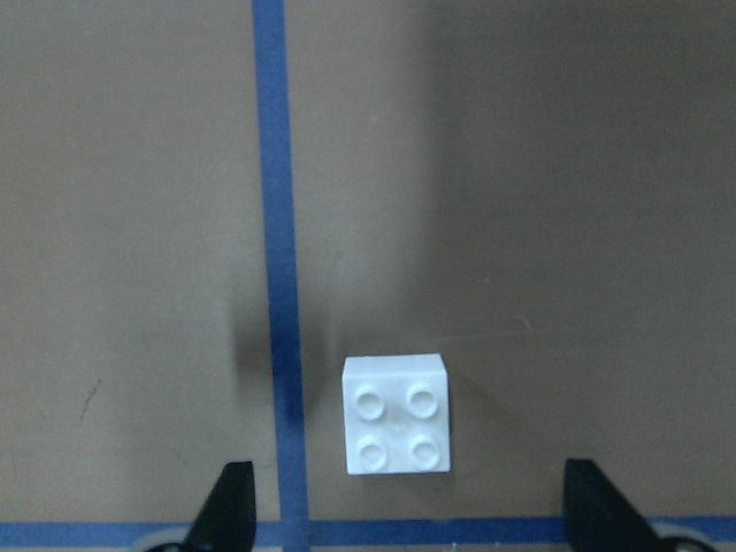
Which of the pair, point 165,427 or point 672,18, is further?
point 165,427

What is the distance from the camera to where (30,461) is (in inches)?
7.56

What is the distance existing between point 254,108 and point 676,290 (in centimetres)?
15.0

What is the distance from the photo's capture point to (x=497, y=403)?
18.4 cm

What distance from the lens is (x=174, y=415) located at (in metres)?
0.188

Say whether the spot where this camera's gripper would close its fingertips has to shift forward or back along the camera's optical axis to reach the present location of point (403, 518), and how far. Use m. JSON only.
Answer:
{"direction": "forward", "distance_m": 0.032}

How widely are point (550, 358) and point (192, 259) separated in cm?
12.5

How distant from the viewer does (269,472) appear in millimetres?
190

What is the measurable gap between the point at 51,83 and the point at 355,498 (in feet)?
0.572

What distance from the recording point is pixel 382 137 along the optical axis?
172 mm

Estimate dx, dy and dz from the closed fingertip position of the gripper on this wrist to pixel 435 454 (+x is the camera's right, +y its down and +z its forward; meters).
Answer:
(0.007, -0.003, 0.005)

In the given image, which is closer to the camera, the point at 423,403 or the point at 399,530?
the point at 423,403

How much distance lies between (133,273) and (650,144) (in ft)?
0.573

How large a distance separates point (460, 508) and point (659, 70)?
0.160 meters

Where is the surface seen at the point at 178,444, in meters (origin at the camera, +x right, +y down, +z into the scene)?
(-0.068, 0.059, 0.190)

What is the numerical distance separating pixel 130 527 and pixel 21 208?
119 millimetres

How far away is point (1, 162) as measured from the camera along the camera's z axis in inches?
6.97

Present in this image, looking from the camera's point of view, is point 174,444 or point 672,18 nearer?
point 672,18

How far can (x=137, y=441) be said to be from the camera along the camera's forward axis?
19.0 cm

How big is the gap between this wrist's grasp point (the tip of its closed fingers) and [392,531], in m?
0.047

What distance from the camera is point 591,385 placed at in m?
0.181

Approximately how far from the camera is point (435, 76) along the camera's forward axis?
0.168m

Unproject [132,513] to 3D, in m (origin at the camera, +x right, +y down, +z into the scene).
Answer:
(-0.087, 0.086, 0.194)

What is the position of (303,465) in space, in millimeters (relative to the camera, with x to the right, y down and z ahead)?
(-24, 67, 190)

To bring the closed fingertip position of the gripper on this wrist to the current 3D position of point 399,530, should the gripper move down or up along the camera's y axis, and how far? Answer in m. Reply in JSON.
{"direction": "down", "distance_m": 0.034}
